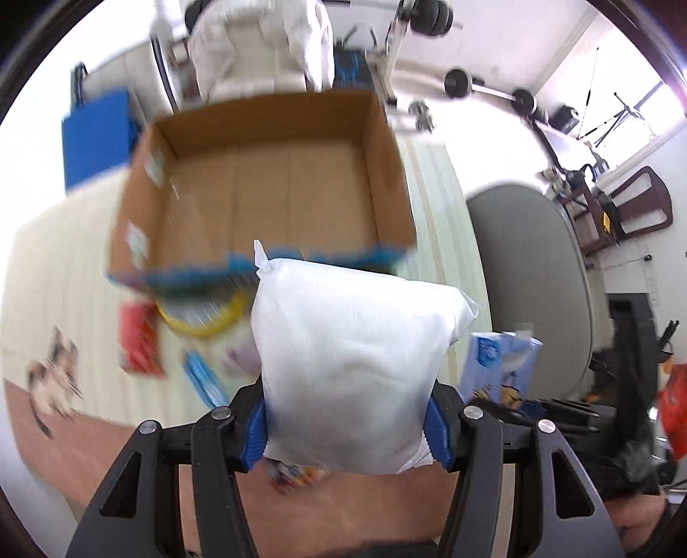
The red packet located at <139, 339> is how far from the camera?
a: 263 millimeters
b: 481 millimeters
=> a
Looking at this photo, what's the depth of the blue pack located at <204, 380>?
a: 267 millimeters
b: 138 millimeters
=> a
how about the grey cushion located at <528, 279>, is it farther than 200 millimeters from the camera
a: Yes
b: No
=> a
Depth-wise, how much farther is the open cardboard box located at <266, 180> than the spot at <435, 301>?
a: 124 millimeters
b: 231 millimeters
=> b
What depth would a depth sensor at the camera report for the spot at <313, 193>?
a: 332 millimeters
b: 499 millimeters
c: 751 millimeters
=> a
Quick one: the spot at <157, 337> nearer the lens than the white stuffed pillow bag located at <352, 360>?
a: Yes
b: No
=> b
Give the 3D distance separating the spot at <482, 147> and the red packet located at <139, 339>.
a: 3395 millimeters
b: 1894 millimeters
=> b
